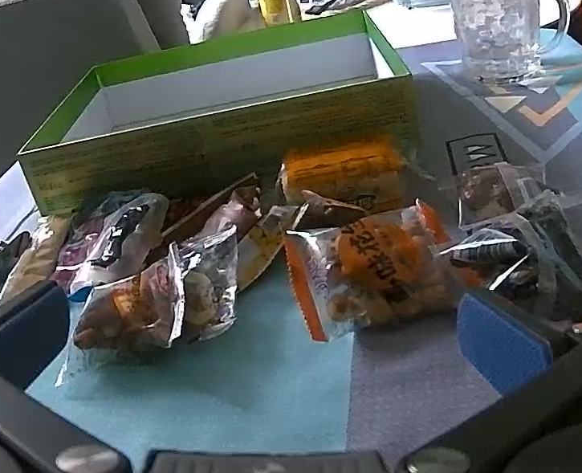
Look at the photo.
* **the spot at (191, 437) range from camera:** 235 millimeters
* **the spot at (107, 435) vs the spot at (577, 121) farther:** the spot at (577, 121)
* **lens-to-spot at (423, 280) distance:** 267 millimeters
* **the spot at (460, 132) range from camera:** 418 millimeters
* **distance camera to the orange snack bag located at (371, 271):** 267 millimeters
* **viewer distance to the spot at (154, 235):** 336 millimeters
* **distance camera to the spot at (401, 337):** 262 millimeters
